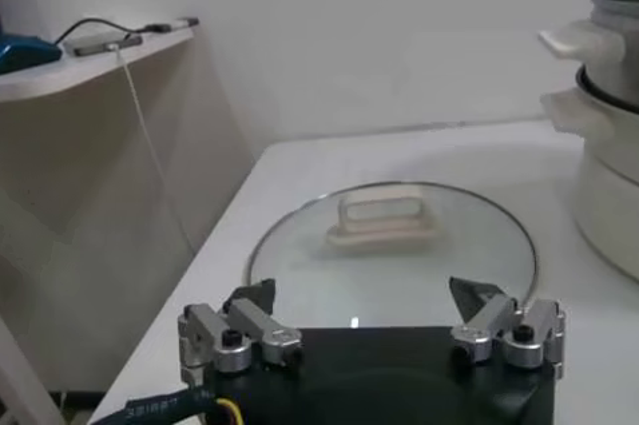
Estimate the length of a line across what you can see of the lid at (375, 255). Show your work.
Actual size: about 28.4 cm
Opposite edges: (251, 255), (535, 255)
Size in pixels = 535 - 251 = 284 px
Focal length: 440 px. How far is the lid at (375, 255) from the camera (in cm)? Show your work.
Depth = focal length * actual size / size in pixels = 440 * 28.4 / 284 = 44.0 cm
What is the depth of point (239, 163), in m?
0.808
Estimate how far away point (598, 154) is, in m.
0.366
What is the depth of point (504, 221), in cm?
46.2
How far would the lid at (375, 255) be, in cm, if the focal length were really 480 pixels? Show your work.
Depth = focal length * actual size / size in pixels = 480 * 28.4 / 284 = 48.0 cm
